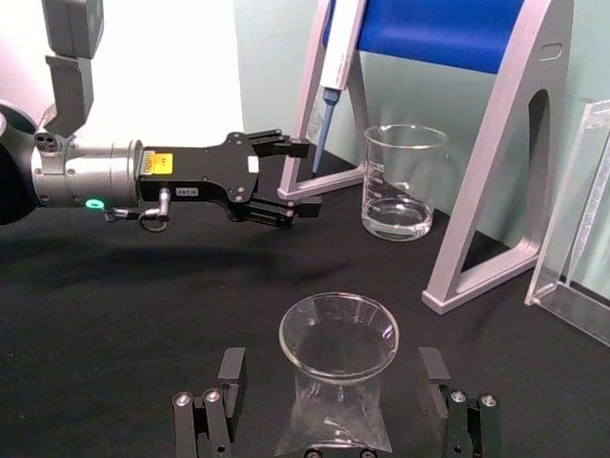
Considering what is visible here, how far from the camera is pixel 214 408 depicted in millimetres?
133

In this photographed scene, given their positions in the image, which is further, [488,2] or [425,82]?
[425,82]

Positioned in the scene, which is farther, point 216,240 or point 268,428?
point 216,240

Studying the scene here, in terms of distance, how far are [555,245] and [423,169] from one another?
15.0 cm

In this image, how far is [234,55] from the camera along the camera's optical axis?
1.00 m

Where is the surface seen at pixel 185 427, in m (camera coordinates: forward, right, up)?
(0.128, -0.036, -0.059)

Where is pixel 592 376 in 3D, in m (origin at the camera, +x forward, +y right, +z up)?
(0.321, 0.220, -0.113)

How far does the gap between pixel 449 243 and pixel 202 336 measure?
0.747 feet

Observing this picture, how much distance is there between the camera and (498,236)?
50.3cm

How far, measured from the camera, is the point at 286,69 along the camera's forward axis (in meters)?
0.83

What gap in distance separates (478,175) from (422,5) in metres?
0.17

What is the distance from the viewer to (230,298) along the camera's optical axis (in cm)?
40.6

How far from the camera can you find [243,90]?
1.04 m

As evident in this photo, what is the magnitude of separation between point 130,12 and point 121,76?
0.13 meters

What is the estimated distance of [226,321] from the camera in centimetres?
37.8

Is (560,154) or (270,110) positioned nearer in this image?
(560,154)

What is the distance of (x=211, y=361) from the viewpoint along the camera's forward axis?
1.109 ft
